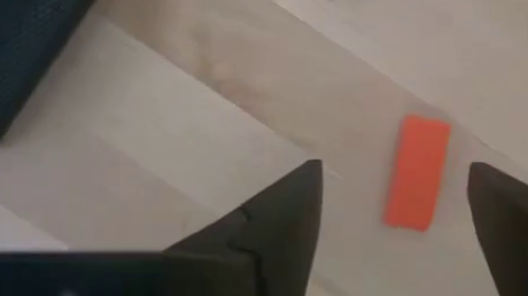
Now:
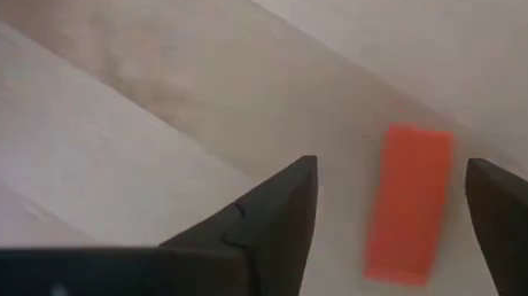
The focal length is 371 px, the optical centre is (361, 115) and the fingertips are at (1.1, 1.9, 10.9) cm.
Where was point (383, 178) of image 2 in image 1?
[400, 153]
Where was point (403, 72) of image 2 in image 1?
[415, 80]
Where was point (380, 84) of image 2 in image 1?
[399, 87]
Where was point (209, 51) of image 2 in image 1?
[279, 60]
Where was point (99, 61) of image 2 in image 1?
[197, 63]
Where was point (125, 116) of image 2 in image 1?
[214, 104]
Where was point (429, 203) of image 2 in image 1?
[433, 173]
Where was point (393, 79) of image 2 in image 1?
[408, 84]
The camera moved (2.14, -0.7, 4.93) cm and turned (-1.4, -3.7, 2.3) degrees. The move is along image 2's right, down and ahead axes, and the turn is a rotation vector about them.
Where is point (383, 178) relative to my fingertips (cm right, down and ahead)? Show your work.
Match in image 1: (400, 153)
Lens distortion: small
With the camera's turn undone = (400, 153) rotated by (1.4, 3.7, -2.3) degrees = (426, 142)
Disparity in x = 426 − 383 = 43 px
Pixels from centre = 426 − 361 = 65 px
Depth = (focal length × move right − pixels from centre × move ahead) / disparity = (371 × 2.14 − 65 × 4.93) / 43 = (793.94 − 320.45) / 43 = 473.49 / 43 = 11.0 cm
Right of the camera = (x − centre x) × depth / focal length = (383 − 361) × 11.0 / 371 = 0.7 cm
Down from the camera = (y − centre y) × depth / focal length = (178 − 115) × 11.0 / 371 = 1.9 cm
From the fingertips = (right, down, depth) − fingertips = (0.7, 1.9, 11.0) − (1.1, 1.9, 10.9) = (-0.4, 0.0, 0.1) cm
Between the fingers? yes
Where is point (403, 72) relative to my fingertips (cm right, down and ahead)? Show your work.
Match in image 1: (415, 80)
Lens distortion: small
With the camera's turn undone = (415, 80) rotated by (1.4, 3.7, -2.3) degrees = (438, 68)
Disparity in x = 438 − 403 = 35 px
Pixels from centre = 438 − 361 = 77 px
Depth = (focal length × move right − pixels from centre × move ahead) / disparity = (371 × 2.14 − 77 × 4.93) / 35 = (793.94 − 379.61) / 35 = 414.33 / 35 = 11.8 cm
Right of the camera = (x − centre x) × depth / focal length = (403 − 361) × 11.8 / 371 = 1.3 cm
Down from the camera = (y − centre y) × depth / focal length = (72 − 115) × 11.8 / 371 = -1.4 cm
From the fingertips = (right, down, depth) − fingertips = (1.3, -1.4, 11.8) − (1.1, 1.9, 10.9) = (0.2, -3.3, 0.9) cm
Between the fingers? no
